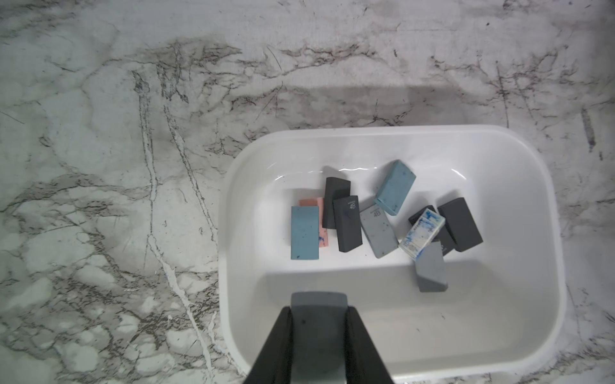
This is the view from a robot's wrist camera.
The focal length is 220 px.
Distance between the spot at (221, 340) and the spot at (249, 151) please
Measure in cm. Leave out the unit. 16.4
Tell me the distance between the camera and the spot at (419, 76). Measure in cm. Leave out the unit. 21.8
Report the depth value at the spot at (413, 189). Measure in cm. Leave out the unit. 20.7
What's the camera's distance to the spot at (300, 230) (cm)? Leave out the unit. 18.3
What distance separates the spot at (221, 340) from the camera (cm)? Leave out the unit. 19.4
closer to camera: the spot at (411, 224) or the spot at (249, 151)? spot at (249, 151)
